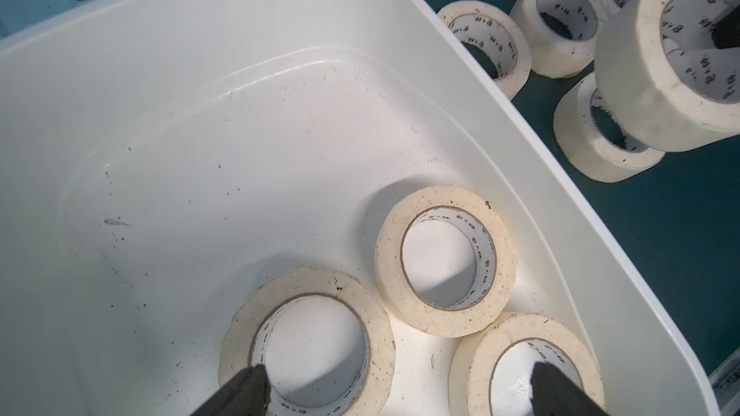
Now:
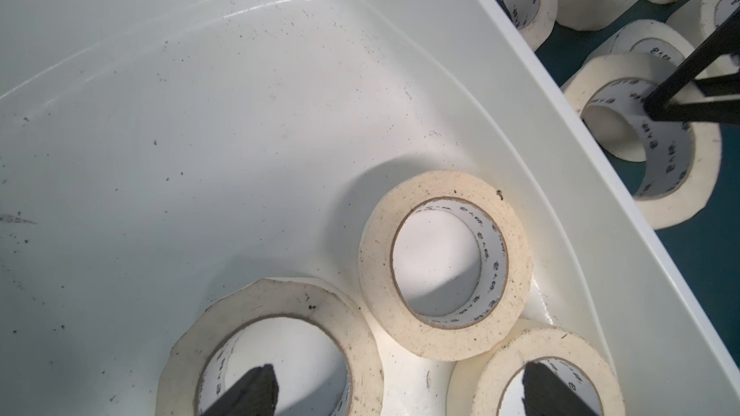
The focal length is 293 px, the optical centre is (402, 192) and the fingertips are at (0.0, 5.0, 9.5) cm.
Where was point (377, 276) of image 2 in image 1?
[390, 266]
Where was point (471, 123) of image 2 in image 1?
[463, 150]
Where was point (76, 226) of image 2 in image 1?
[159, 227]
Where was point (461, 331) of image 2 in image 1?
[458, 312]
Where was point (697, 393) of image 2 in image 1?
[661, 374]
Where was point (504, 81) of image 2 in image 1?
[485, 116]
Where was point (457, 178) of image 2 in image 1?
[453, 191]
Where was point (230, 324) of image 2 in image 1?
[276, 299]
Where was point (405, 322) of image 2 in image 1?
[412, 304]
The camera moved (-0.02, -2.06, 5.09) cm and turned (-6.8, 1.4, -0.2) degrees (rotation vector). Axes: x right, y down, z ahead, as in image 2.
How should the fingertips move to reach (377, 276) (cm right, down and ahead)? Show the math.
In image 1: (390, 266)
Lens distortion: small
Corrected for the turn = (390, 266) rotated by (6.8, -1.4, 0.2) degrees = (383, 230)
Disparity in y = 230 - 276 = -46 px
Pixels from centre = 230 - 192 = 38 px
Depth = (focal length * move down - pixels from centre * move ahead) / disparity = (293 * (-2.06) - 38 * 5.09) / (-46) = (-603.58 - 193.42) / (-46) = -797 / (-46) = 17.3 cm
Right of the camera ≈ -1.5 cm
Down from the camera ≈ 4.6 cm
Offset = (right, down, depth) - fingertips = (-1.5, 4.6, 17.3) - (0.0, 5.0, 9.5) = (-1.5, -0.4, 7.8) cm
Would the fingertips close on that exact spot? no
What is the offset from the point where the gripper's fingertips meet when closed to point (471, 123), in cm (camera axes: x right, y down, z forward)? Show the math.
In image 1: (463, 150)
Lens distortion: small
Corrected for the turn = (463, 150) rotated by (6.8, -1.4, 0.2) degrees = (457, 114)
Disparity in x = 457 - 471 = -14 px
Pixels from centre = 457 - 402 = 55 px
Depth = (focal length * move right - pixels from centre * move ahead) / disparity = (293 * (-0.02) - 55 * 5.09) / (-14) = (-5.86 - 279.95) / (-14) = -285.81 / (-14) = 20.4 cm
Right of the camera ≈ 4.8 cm
Down from the camera ≈ -4.5 cm
Offset = (right, down, depth) - fingertips = (4.8, -4.5, 20.4) - (0.0, 5.0, 9.5) = (4.8, -9.5, 10.9) cm
Would the fingertips close on that exact spot? no
